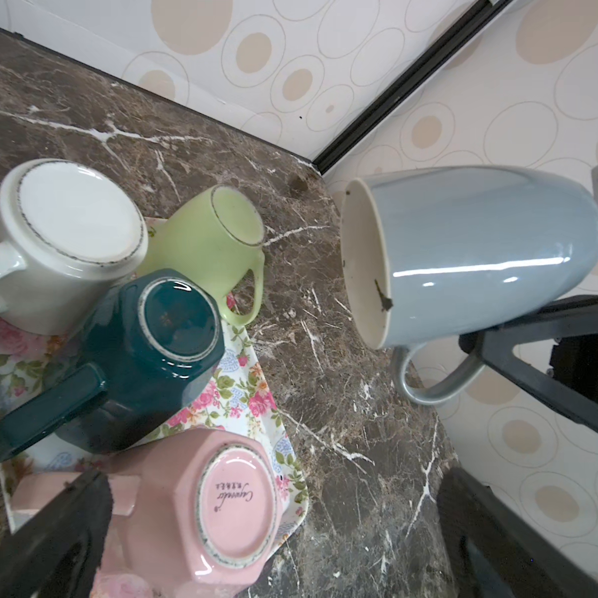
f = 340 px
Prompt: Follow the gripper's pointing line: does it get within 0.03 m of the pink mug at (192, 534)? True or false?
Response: False.

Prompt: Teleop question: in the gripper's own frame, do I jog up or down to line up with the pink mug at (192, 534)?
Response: Down.

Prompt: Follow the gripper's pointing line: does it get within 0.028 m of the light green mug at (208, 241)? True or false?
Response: False.

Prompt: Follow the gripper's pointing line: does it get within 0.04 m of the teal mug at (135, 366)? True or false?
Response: False.

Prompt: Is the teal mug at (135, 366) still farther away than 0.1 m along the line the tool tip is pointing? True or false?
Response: False.

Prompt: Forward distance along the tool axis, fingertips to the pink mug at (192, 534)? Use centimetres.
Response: 2.2 cm.

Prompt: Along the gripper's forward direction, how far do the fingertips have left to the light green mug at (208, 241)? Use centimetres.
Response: 18.7 cm.

